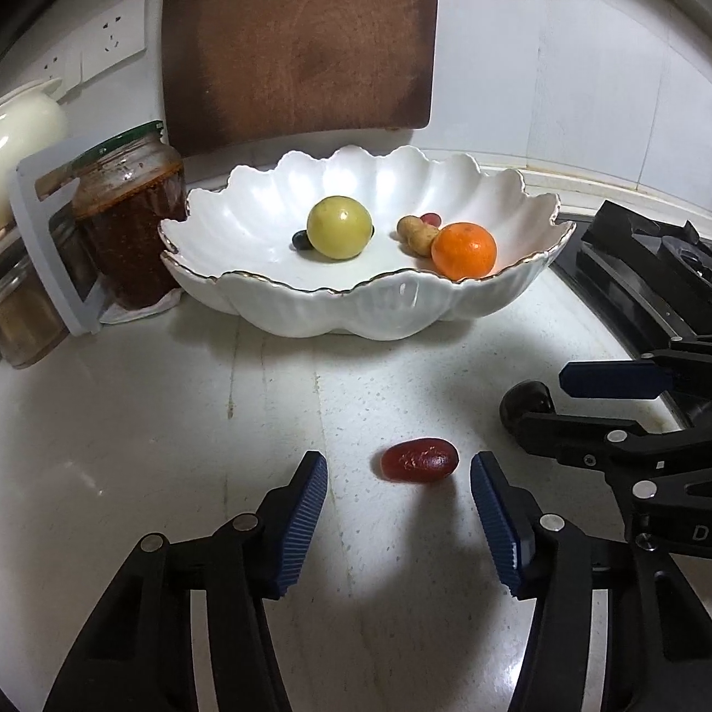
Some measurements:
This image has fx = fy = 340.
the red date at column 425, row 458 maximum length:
1.3 inches
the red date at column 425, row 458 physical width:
0.7 inches
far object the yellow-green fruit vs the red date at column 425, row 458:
the yellow-green fruit
